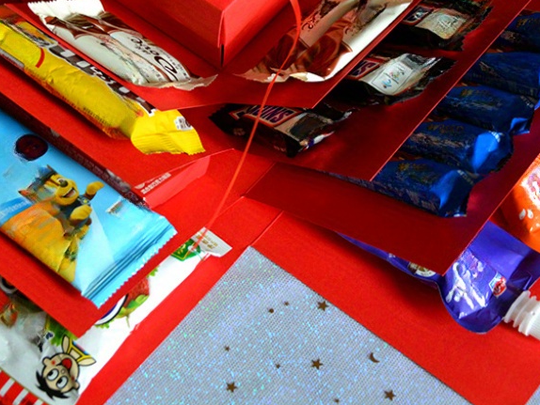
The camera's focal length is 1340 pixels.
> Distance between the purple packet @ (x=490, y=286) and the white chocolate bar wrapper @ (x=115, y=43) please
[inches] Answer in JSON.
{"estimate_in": 8.7}
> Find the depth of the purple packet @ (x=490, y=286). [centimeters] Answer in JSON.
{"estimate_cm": 65.8}
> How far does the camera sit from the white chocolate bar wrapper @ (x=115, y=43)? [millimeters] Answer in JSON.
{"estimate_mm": 683}
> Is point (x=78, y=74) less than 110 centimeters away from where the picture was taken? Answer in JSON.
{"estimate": true}
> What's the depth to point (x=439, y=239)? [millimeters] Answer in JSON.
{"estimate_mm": 625}
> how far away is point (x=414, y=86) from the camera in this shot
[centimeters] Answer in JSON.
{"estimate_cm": 65.3}
